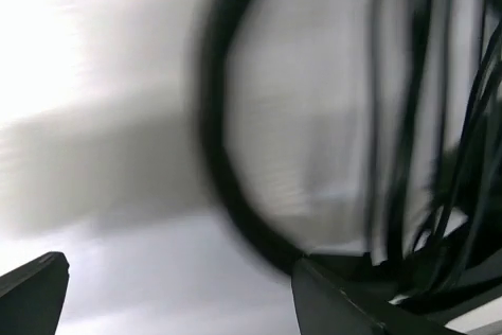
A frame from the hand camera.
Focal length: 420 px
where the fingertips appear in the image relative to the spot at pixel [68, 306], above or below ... above
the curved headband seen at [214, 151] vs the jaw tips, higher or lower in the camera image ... higher
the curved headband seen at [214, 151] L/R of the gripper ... right
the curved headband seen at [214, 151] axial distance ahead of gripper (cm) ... 5
